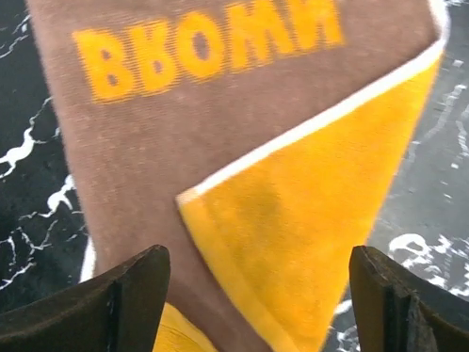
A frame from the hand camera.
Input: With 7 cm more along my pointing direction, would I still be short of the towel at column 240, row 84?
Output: Yes
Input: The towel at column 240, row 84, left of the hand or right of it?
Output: Left
